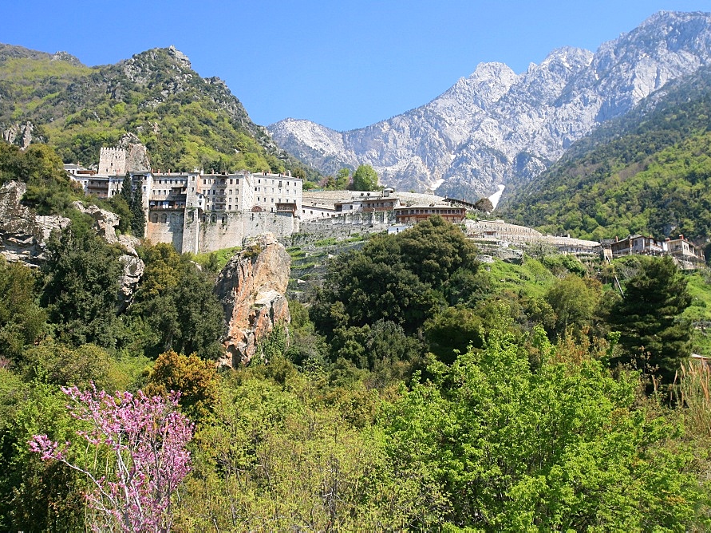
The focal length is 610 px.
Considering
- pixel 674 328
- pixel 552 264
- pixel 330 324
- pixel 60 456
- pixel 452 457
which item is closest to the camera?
pixel 60 456

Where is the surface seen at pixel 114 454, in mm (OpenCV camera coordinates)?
(-8482, 6614, 21485)

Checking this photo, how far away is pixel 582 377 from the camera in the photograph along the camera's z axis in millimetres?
19456

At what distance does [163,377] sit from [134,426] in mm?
17726

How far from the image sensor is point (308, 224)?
2958 inches

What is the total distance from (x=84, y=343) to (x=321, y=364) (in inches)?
639

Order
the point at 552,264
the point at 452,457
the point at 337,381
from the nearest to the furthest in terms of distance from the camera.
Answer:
the point at 452,457
the point at 337,381
the point at 552,264

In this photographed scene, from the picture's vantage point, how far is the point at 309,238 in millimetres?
70570

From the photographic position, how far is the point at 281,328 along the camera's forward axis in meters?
48.3

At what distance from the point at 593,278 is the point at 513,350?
141 ft

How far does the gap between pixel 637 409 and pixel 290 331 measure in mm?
33925

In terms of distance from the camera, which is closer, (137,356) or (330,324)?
(137,356)

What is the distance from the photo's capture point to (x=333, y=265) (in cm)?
5904

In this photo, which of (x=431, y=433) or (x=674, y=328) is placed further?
(x=674, y=328)

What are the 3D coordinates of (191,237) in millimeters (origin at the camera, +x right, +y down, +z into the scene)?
(-18680, -3324, 69796)

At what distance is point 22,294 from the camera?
38767 mm

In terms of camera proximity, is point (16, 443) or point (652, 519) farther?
point (16, 443)

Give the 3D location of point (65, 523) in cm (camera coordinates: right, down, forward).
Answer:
(-1067, 946, 2241)

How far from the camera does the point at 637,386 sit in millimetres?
22146

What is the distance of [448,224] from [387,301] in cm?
1267

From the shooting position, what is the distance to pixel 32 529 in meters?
22.7

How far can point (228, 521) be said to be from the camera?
1643cm

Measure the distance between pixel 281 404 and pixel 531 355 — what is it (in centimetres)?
1244
